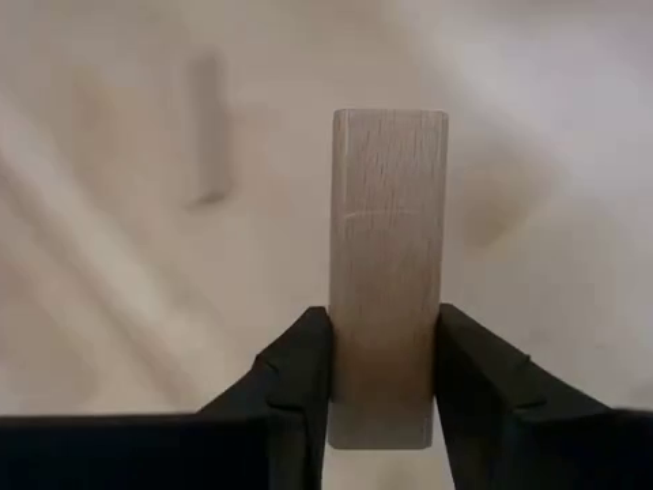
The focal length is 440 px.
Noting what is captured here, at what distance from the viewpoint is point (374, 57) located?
20.0 cm

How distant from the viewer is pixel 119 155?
259 mm

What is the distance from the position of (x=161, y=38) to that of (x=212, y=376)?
0.625ft

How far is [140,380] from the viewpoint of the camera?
11.05 inches

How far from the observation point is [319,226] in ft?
0.73

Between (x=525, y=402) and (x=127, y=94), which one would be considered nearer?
(x=525, y=402)

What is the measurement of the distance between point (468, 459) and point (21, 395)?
1.183 ft

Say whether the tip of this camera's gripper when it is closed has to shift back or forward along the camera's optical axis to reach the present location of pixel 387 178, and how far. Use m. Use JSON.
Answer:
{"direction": "back", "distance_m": 0.020}

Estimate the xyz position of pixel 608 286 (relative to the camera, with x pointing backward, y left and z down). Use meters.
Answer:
(-0.181, -0.119, 0.017)

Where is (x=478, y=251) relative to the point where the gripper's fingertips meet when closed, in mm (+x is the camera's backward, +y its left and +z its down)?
(-89, -55, -16)

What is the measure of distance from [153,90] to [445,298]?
0.19m

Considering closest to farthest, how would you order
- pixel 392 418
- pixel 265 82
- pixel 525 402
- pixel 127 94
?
pixel 525 402 < pixel 392 418 < pixel 265 82 < pixel 127 94

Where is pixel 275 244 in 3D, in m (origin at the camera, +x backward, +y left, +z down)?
(-0.233, 0.027, 0.000)

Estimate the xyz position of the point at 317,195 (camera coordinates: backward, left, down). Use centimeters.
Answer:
(-22.0, 0.4, -2.5)

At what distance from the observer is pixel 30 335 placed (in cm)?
31.0

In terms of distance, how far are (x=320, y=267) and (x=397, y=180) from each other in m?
0.14

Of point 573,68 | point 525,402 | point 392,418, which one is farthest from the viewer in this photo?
point 573,68

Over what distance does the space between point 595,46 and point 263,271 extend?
18.1 cm

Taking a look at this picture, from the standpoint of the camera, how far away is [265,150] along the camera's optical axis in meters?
0.23

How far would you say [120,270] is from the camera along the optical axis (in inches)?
10.72

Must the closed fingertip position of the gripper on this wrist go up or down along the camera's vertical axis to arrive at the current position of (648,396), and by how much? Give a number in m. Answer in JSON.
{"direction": "down", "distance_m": 0.046}

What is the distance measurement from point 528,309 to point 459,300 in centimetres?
3.0

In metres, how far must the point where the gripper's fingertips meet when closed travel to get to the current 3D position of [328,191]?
0.12

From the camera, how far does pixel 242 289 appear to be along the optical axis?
0.24m

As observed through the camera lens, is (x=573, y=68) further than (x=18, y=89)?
No

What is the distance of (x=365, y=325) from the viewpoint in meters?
0.09
